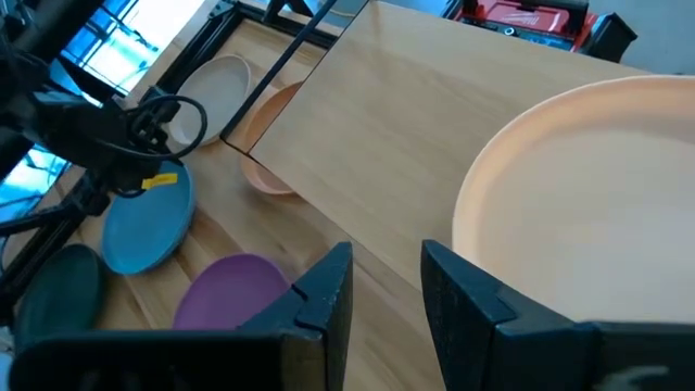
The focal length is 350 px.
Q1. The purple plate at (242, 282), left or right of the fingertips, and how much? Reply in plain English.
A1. The lateral move that lines the hand up with the purple plate at (242, 282) is 15.9 centimeters left.

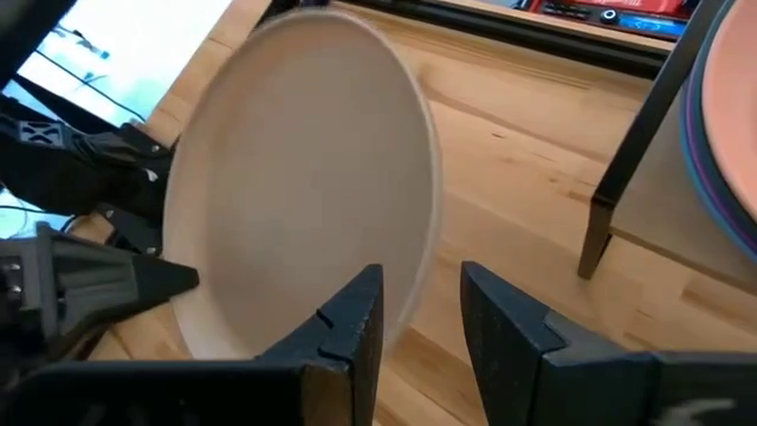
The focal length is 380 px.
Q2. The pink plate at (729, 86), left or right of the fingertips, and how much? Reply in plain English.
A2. The lateral move that lines the hand up with the pink plate at (729, 86) is 13.6 centimeters right.

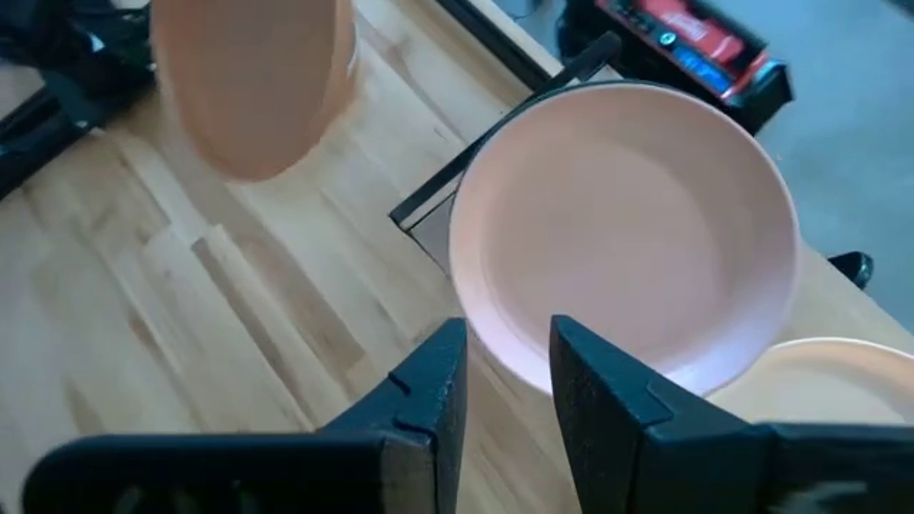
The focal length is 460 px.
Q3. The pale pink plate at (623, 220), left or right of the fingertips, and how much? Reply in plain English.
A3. The lateral move that lines the hand up with the pale pink plate at (623, 220) is 8.8 centimeters right.

